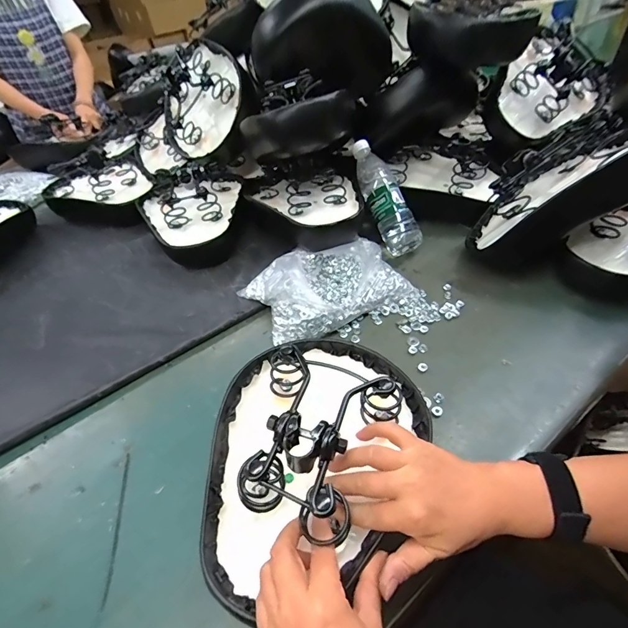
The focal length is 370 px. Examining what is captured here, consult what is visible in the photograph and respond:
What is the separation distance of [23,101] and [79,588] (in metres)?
1.408

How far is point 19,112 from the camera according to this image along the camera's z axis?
4.030ft

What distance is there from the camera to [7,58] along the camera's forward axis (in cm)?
112.5

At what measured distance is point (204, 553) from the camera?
329mm

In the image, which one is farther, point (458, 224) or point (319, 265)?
point (458, 224)

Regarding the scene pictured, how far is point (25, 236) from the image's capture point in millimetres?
825

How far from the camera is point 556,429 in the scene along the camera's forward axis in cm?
44.1

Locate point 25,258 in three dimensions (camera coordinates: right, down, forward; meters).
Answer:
(-0.601, -0.115, 0.782)

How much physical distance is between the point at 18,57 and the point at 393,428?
1535mm

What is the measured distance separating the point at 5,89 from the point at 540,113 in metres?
1.474

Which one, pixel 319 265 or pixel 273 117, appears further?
pixel 319 265

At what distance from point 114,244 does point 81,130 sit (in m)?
0.668

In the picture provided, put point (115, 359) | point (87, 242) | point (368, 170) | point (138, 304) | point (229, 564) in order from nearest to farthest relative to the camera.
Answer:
point (229, 564), point (115, 359), point (138, 304), point (368, 170), point (87, 242)

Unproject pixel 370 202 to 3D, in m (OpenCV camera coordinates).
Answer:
(0.104, -0.207, 0.695)

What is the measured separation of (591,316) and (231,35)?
910 mm

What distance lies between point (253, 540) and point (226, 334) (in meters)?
0.320

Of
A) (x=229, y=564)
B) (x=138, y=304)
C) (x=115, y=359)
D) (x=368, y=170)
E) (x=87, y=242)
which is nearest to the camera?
(x=229, y=564)

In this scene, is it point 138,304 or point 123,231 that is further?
point 123,231

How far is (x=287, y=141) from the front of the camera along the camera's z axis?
1.962 feet

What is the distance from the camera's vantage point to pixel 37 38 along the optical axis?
45.67 inches

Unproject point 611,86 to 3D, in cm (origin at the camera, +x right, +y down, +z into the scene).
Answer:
(65.8, -50.4, 82.9)

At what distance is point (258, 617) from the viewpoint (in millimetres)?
289

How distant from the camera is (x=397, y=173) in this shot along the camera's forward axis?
76.1 cm
